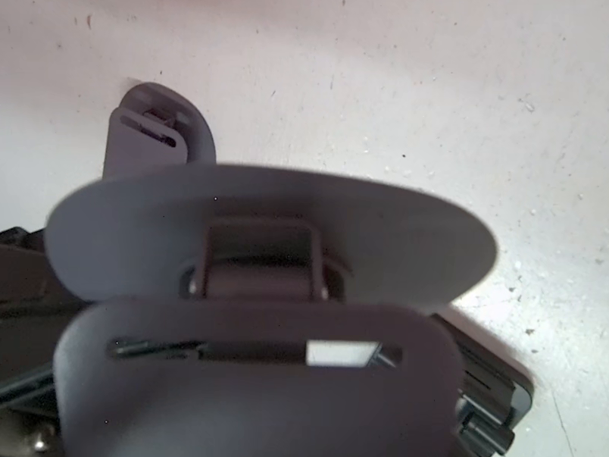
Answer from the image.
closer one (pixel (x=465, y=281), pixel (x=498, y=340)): Pixel (x=465, y=281)
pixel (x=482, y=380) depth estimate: 0.260 m
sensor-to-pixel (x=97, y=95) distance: 0.332 m
